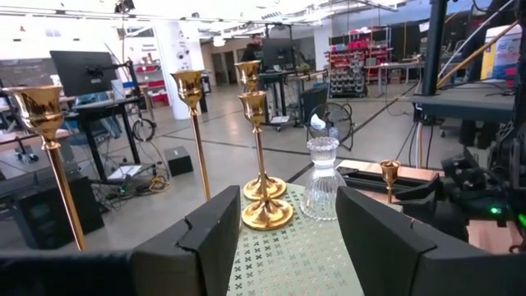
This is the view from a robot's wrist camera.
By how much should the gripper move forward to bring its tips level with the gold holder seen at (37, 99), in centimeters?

8.7 cm along the approach axis.

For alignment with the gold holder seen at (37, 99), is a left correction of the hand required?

Yes.

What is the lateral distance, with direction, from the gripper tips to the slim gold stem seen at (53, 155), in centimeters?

Probably 17.6 cm to the left.

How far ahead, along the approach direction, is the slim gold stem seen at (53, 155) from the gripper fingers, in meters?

Roughly 0.095 m ahead of the tips.

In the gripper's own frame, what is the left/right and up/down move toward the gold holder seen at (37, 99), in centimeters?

The gripper should go 16.9 cm to the left and 2.6 cm up.

